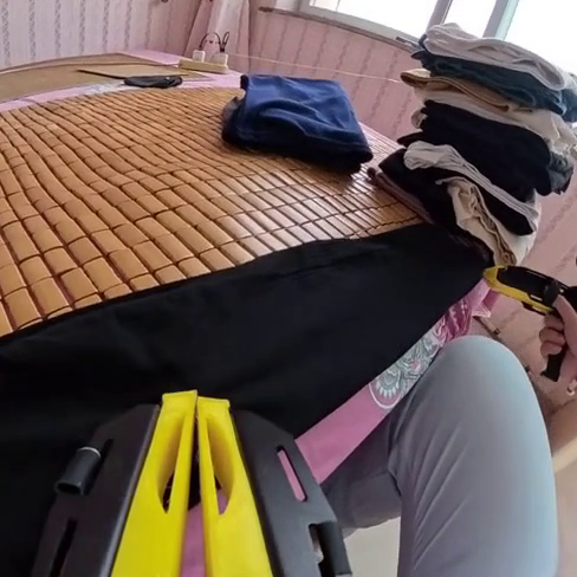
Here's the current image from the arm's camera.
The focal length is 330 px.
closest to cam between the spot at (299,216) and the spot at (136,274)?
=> The spot at (136,274).
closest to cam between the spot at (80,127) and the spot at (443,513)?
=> The spot at (443,513).
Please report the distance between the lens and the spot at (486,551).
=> 0.265 m.
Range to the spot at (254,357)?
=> 0.268 m.
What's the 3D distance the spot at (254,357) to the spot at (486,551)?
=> 0.338 m.
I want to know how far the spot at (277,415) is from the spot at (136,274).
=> 0.202 m.
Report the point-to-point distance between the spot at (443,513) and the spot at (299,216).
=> 0.447 m.
